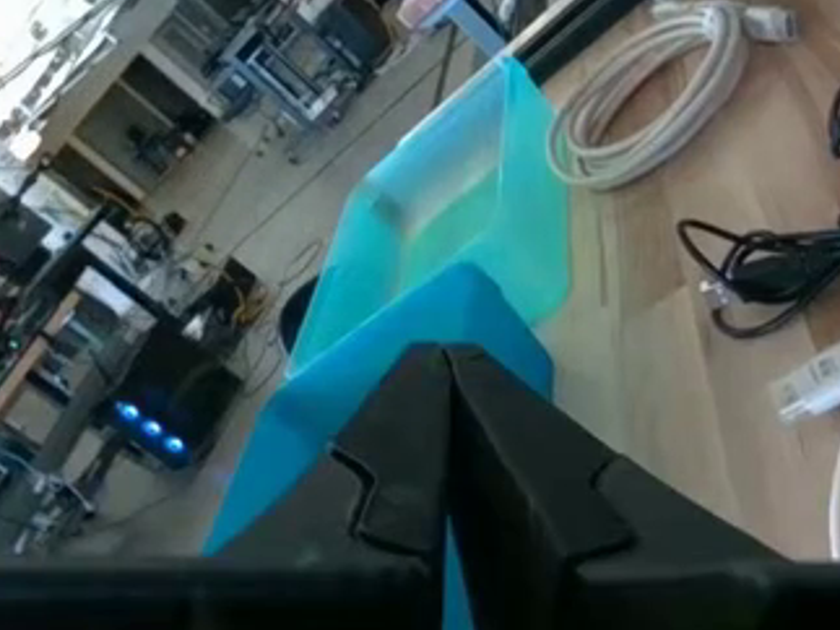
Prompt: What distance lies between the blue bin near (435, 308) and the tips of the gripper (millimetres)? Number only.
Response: 361

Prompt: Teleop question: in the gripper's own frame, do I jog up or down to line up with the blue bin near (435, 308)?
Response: down

